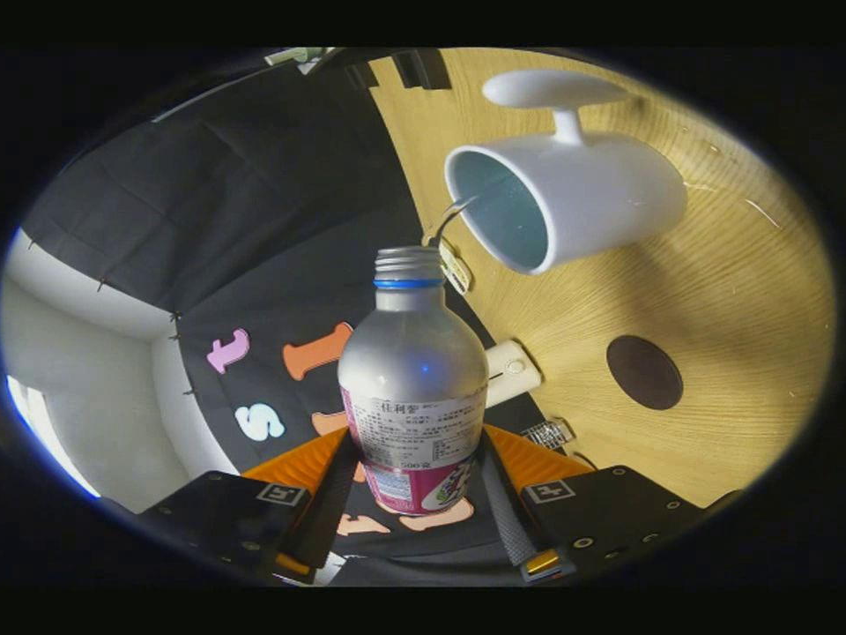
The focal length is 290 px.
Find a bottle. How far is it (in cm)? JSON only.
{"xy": [413, 376], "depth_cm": 9.5}
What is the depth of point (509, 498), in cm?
7.3
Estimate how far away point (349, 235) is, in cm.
80.5
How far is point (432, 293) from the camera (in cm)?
10.4
